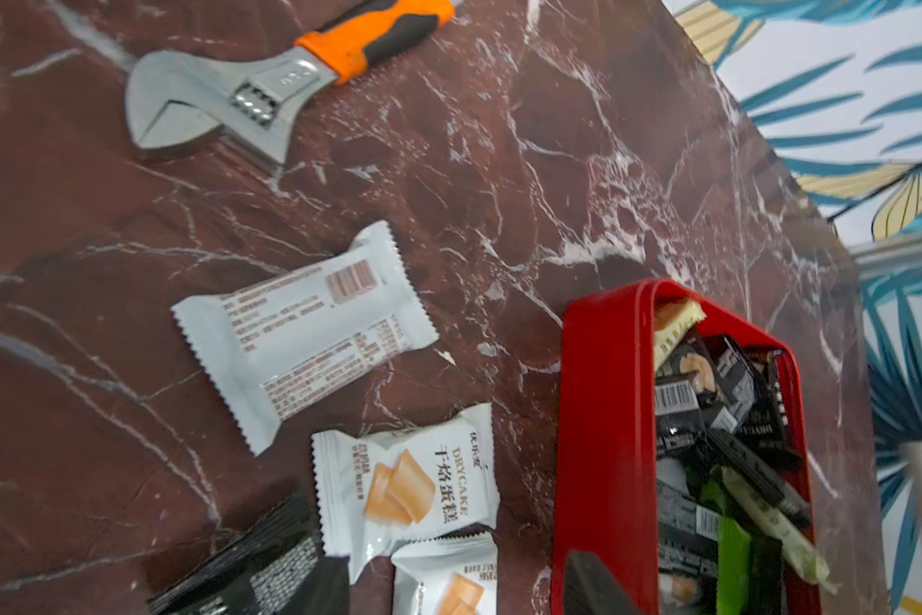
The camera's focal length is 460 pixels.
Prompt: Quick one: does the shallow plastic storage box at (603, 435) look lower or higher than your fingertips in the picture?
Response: In the picture, the shallow plastic storage box at (603, 435) appears higher than the fingertips.

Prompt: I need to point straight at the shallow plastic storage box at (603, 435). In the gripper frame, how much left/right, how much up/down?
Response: It's 7.8 cm right and 7.5 cm down in the gripper's frame.

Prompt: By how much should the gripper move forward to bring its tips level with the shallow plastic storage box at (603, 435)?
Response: About 12.5 cm along the axis.

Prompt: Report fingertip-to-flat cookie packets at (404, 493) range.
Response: I estimate 10.0 cm.

